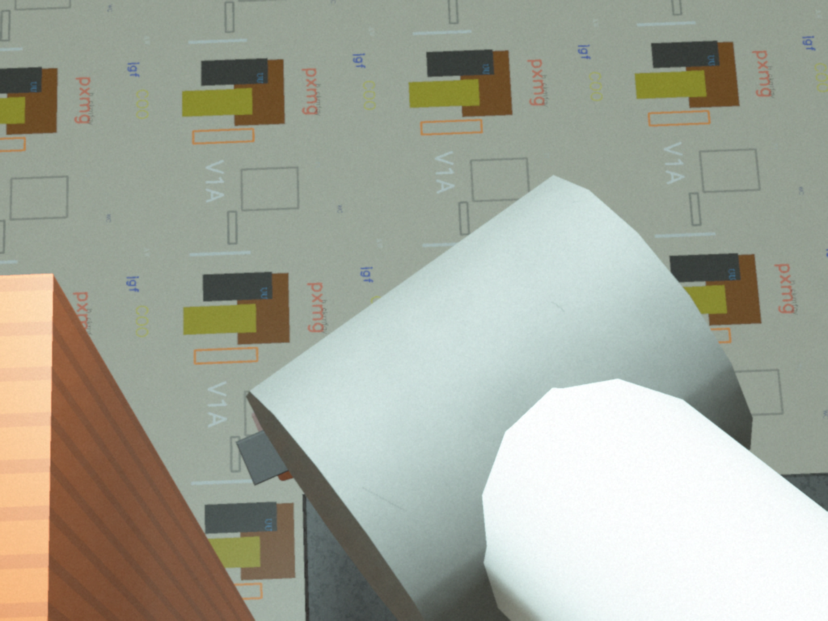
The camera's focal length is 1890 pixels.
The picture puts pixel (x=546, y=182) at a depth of 0.50 m.
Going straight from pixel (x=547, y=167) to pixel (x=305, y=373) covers 1.43 m.
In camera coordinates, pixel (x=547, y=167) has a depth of 1.89 m.
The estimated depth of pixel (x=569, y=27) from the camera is 1.93 m.
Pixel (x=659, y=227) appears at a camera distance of 1.87 m.
